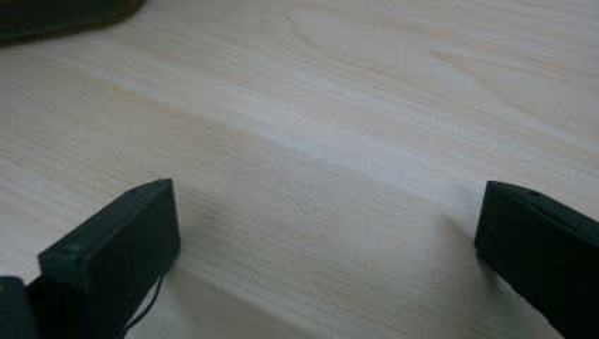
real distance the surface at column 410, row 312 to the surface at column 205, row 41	14 centimeters.
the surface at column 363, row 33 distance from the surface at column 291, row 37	3 centimeters.
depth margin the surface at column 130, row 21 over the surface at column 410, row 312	6 centimeters.
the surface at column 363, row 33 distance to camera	14 centimeters.
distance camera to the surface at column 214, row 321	9 centimeters.
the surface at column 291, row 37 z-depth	14 centimeters.
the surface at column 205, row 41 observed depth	14 centimeters.
